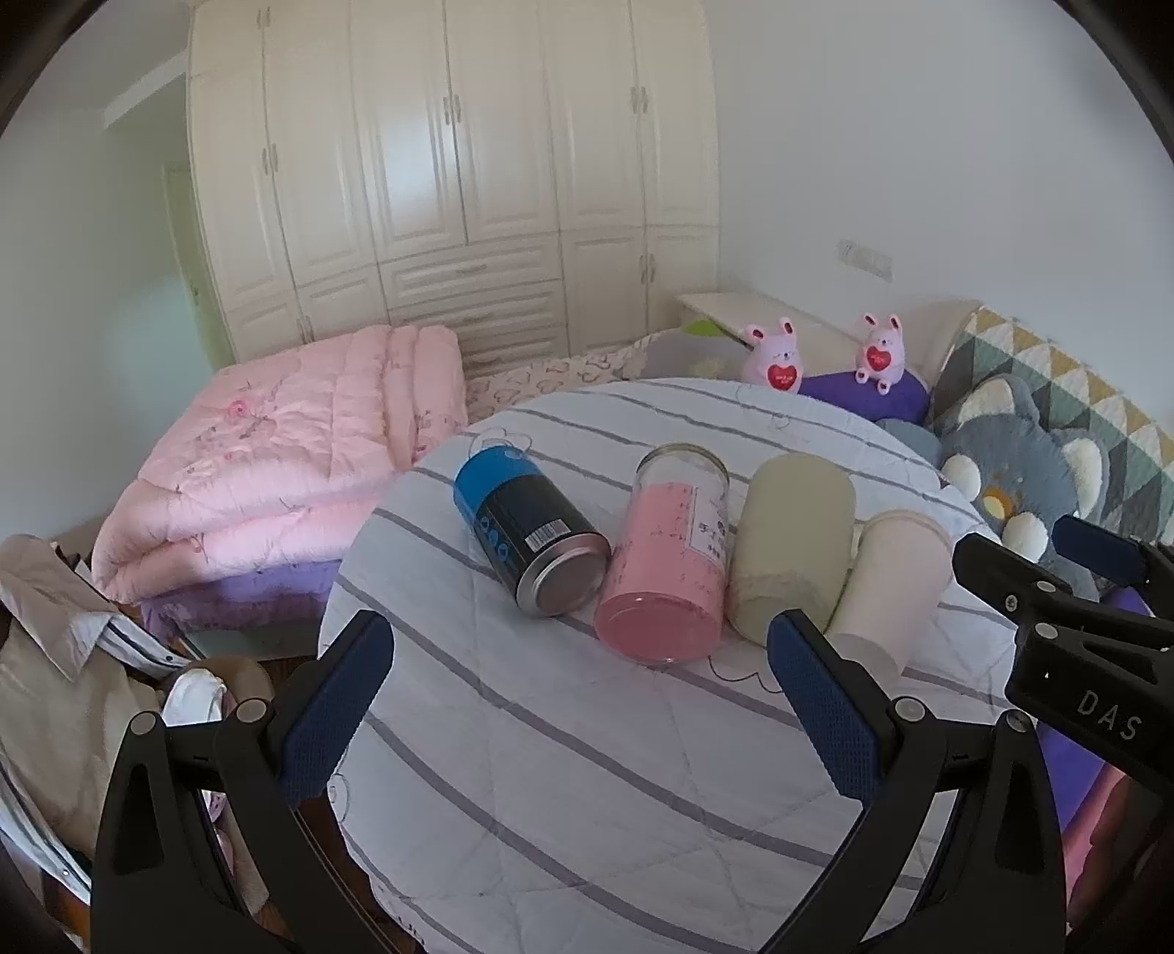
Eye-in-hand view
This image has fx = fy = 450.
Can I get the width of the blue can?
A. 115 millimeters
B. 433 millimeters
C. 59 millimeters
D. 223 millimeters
C
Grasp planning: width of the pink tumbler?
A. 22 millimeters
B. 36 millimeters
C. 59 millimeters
C
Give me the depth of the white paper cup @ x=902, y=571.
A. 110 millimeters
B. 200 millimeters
B
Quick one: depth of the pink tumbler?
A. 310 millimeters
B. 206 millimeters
B
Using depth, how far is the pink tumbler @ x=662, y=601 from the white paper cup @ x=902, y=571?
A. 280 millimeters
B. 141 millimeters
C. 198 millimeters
B
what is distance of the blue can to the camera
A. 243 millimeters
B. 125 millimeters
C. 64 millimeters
A
